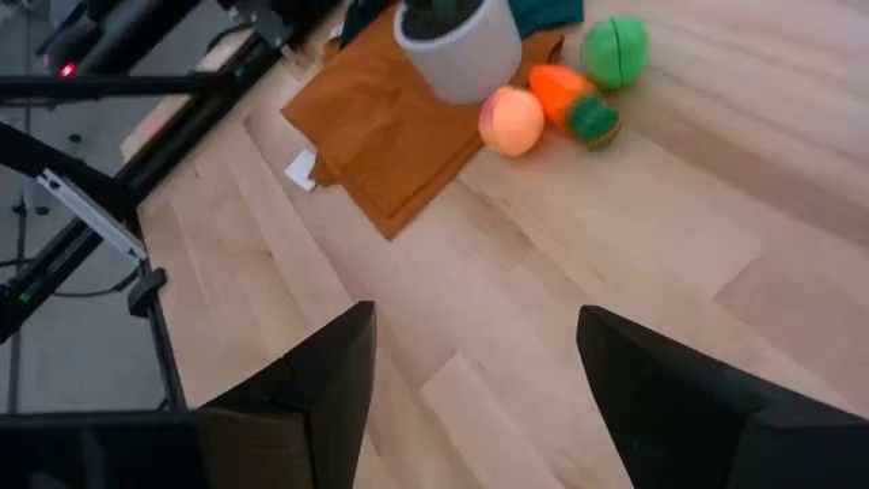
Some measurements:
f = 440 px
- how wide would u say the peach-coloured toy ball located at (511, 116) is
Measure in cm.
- 4.8 cm
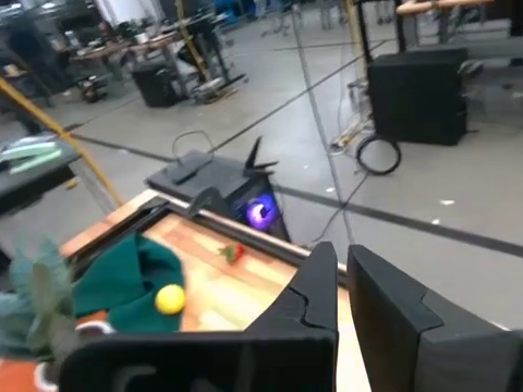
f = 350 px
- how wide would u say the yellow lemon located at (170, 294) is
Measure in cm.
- 4.4 cm
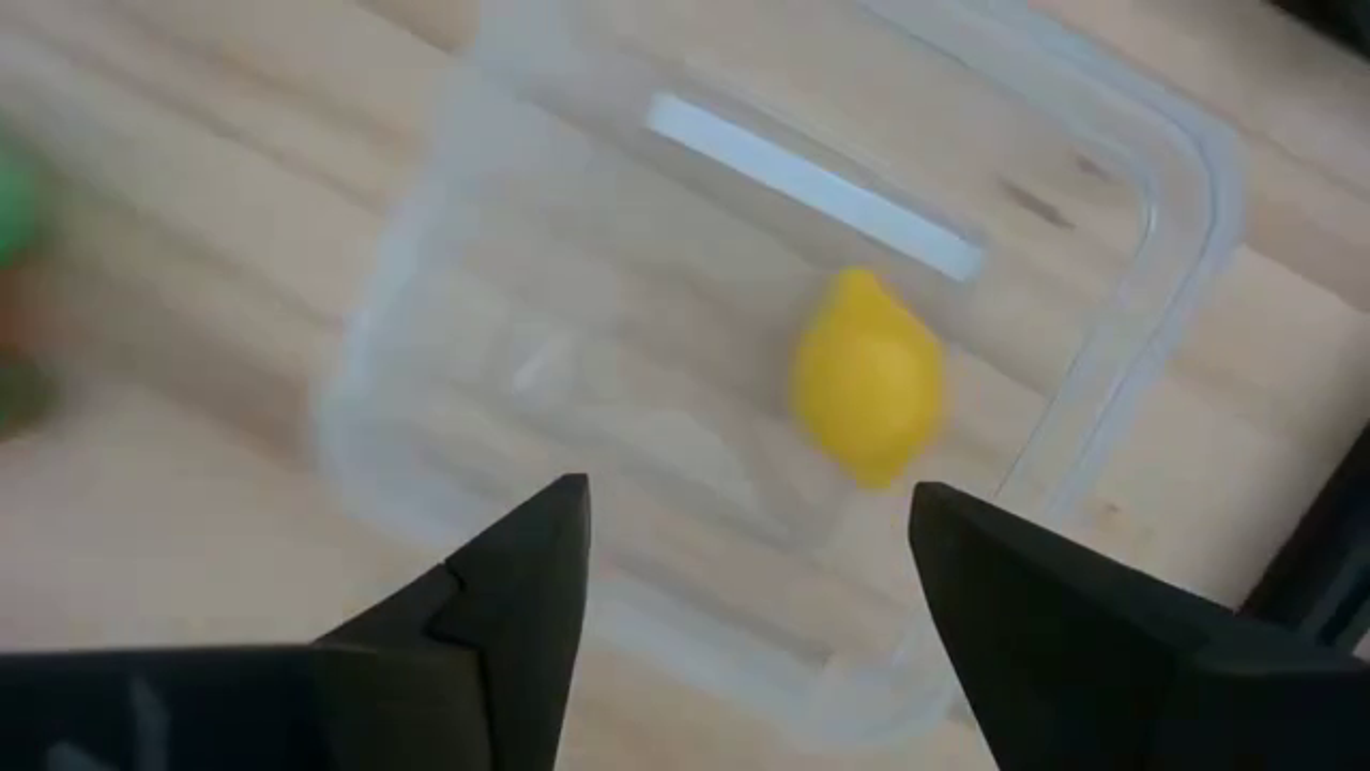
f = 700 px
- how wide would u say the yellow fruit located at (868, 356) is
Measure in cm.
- 4.9 cm
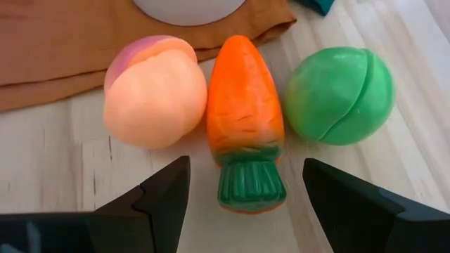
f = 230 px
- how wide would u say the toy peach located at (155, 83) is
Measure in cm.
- 4.4 cm
